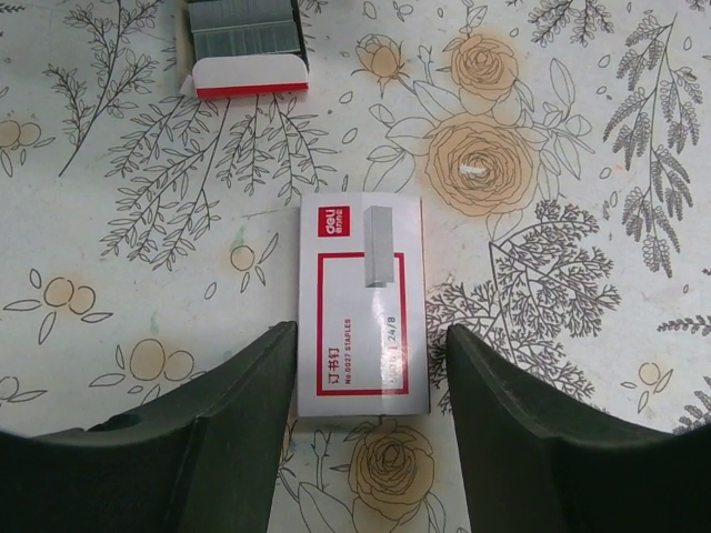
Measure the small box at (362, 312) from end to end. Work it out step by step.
Real size: about 6.7 cm
Edge pixels: (362, 193), (362, 414)
Size in the image = 414 - 193 = 221 px
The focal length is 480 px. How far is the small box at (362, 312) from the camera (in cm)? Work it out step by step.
Distance = focal length * real size / size in the image = 480 * 6.7 / 221 = 14.6 cm
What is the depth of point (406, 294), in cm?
14.5
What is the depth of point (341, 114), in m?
0.172
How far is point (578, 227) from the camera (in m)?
0.167
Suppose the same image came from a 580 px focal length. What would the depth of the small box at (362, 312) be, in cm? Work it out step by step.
Distance = focal length * real size / size in the image = 580 * 6.7 / 221 = 17.6 cm
